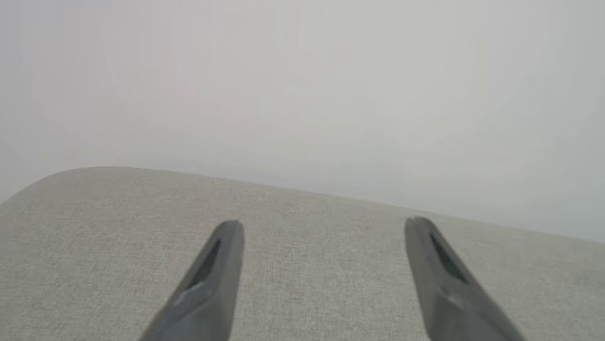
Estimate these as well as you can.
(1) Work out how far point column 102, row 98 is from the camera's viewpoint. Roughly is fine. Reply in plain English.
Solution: Looking through the camera, point column 102, row 98 is about 0.62 m away.
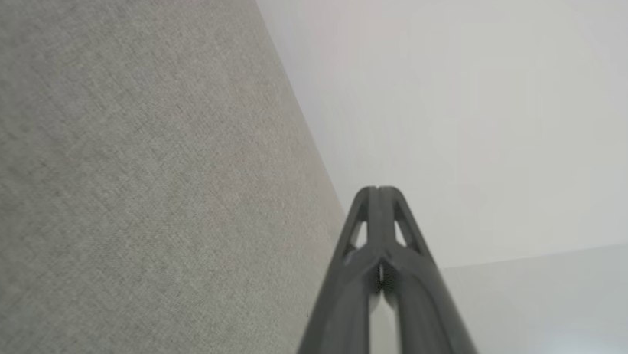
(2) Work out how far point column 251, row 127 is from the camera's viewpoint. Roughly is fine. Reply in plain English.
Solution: Looking through the camera, point column 251, row 127 is about 0.31 m away.
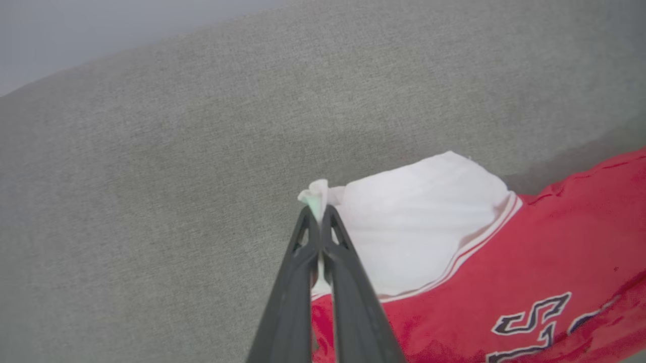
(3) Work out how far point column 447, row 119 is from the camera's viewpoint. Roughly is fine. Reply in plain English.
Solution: Looking through the camera, point column 447, row 119 is about 0.23 m away.
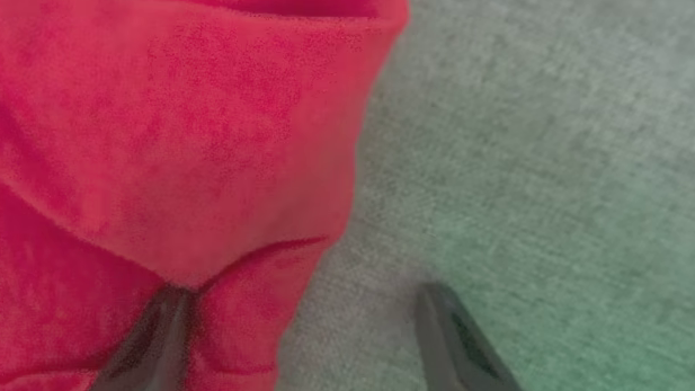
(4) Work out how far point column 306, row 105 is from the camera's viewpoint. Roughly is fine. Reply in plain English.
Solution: Looking through the camera, point column 306, row 105 is about 0.08 m away.
